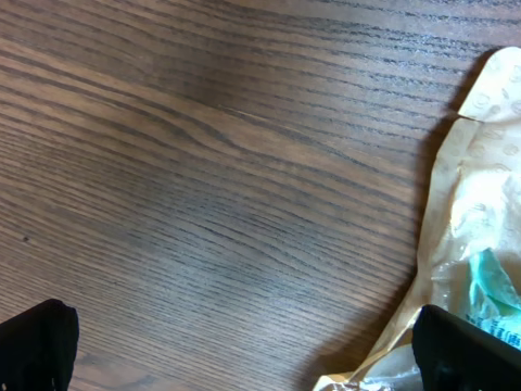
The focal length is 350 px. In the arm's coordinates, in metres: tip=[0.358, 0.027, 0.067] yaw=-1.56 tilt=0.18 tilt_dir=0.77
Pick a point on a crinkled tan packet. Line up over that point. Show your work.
Crinkled tan packet: pixel (508, 179)
Spot straight below the gripper: (259, 218)
Error right in the picture ≈ 0.101 m
Error up in the picture ≈ 0.025 m
Picture right, in the arm's axes = (cos(yaw), sin(yaw)) = (cos(-1.56), sin(-1.56)) = (0.011, -1.000)
Picture up, in the arm's axes = (-sin(yaw), cos(yaw)) = (1.000, 0.011)
Move = error right × picture right + error up × picture up = 0.101 × (0.011, -1.000) + 0.025 × (1.000, 0.011) = (0.026, -0.101) m
Goal = tip + move = (0.358, 0.027) + (0.026, -0.101) = (0.384, -0.074) m
Distance to move = √(0.026² + (-0.101)²) = 0.104 m
Lined up before moving (within 0.02 m)? 0.104 ≥ 0.02, so no
